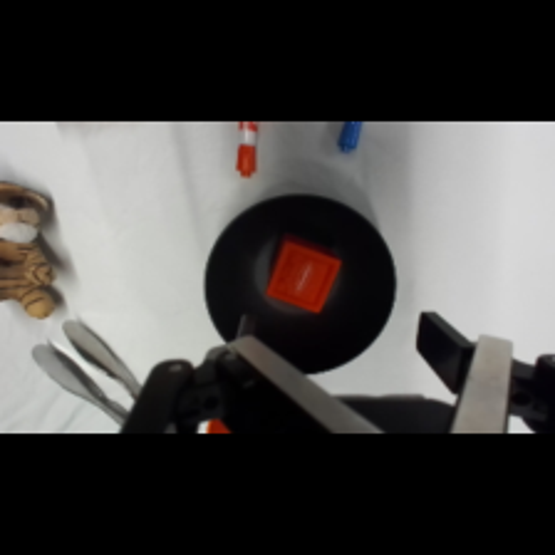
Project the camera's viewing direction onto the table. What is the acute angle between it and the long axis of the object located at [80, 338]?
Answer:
39 deg
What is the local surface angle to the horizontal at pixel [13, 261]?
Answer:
39 deg
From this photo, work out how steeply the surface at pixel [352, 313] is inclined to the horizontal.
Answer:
58 deg
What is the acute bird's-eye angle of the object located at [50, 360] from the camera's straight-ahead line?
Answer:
38 deg
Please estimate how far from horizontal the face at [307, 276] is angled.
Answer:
1 deg
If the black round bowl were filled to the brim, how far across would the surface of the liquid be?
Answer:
6.6 in
